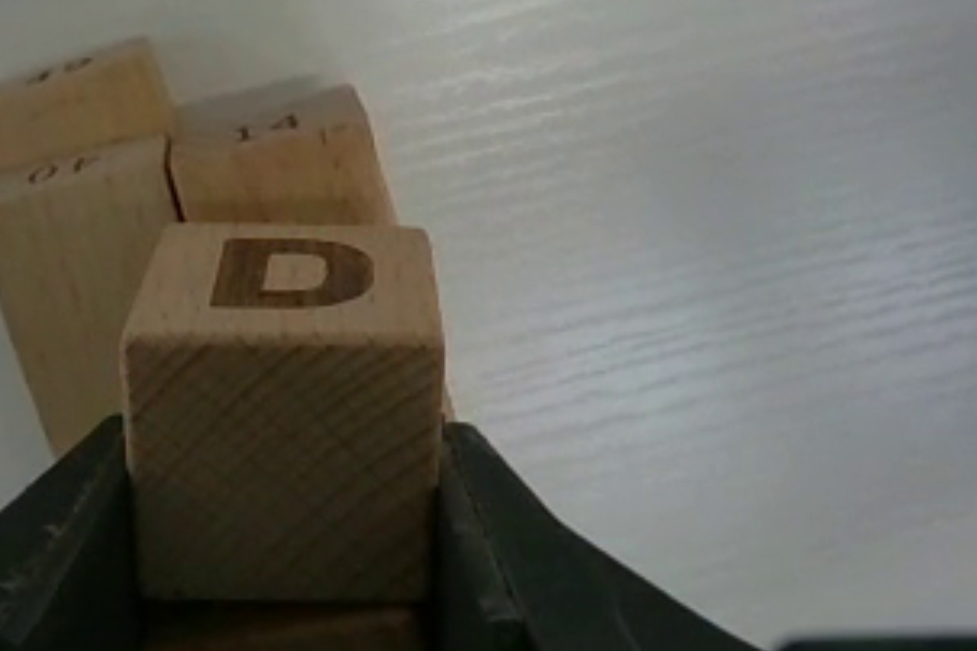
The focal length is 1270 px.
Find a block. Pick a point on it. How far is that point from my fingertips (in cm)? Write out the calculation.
Where the fingertips would meet: pixel (290, 439), depth ≈ 14.9 cm
Block: pixel (282, 352), depth ≈ 11.6 cm
Forward = object depth - fingertip depth = 11.6 - 14.9 = -3.3 cm
Right of the fingertips ≈ 0.1 cm
Down from the fingertips ≈ -1.2 cm
Straight-line distance = sqrt(forward^2 + right^2 + down^2) = sqrt((-3.3)^2 + 0.1^2 + (-1.2)^2) = 3.5 cm
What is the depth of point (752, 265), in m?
0.192
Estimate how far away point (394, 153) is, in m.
0.181
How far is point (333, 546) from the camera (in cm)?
12.4
